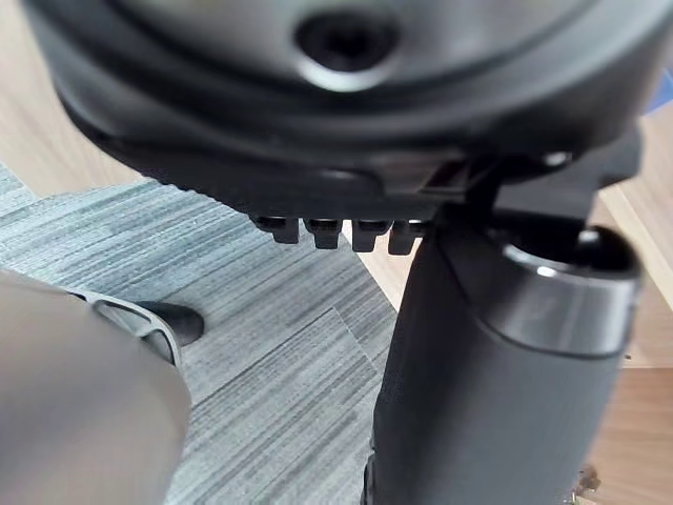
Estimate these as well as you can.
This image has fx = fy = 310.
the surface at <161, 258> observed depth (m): 0.540
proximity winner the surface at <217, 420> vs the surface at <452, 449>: surface at <452, 449>
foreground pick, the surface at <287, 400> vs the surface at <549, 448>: surface at <549, 448>
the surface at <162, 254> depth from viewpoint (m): 0.541
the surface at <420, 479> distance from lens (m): 0.063
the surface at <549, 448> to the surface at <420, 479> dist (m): 0.026
